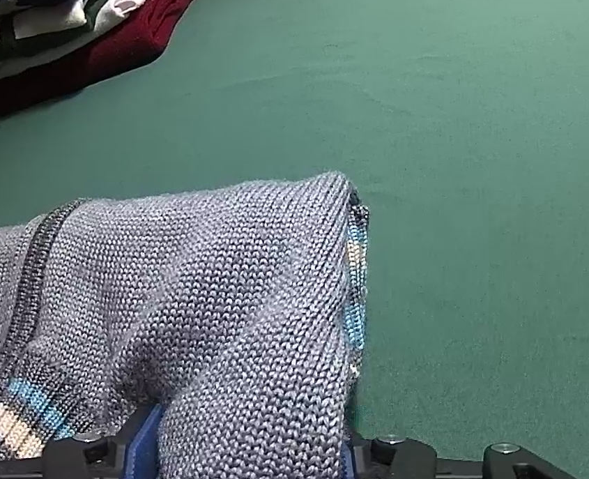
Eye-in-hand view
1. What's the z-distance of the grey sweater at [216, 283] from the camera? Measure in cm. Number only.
13.4
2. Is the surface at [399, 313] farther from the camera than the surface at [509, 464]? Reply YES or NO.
YES.
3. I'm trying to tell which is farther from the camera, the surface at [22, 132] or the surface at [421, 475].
surface at [22, 132]
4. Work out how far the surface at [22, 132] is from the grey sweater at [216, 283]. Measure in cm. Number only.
41.6
